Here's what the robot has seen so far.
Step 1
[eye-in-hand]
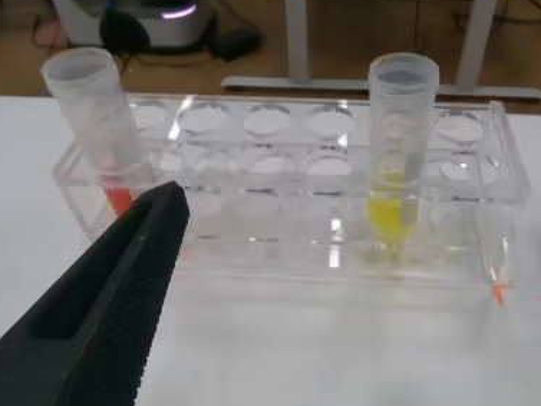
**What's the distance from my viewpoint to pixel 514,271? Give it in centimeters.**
Pixel 514,271 sits about 26.1 cm away.

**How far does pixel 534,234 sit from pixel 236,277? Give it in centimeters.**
Straight line: 19.0 cm.

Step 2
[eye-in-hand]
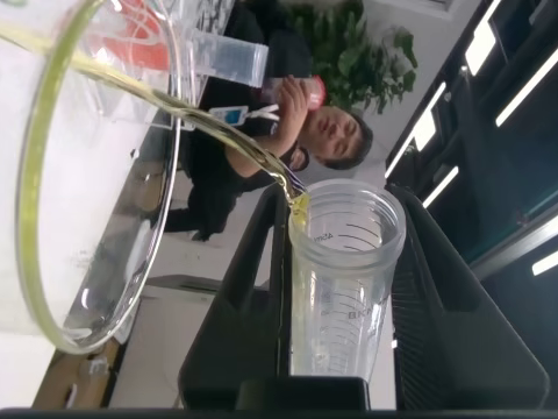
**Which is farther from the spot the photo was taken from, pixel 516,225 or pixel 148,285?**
Farther: pixel 516,225

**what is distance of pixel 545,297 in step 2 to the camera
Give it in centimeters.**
Depth: 325.5 cm.

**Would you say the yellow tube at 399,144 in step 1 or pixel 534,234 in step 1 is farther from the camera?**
Pixel 534,234 in step 1 is deeper.

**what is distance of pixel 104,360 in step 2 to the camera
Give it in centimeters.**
Pixel 104,360 in step 2 sits about 234.5 cm away.

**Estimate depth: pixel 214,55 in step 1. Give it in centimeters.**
The depth is 197.0 cm.

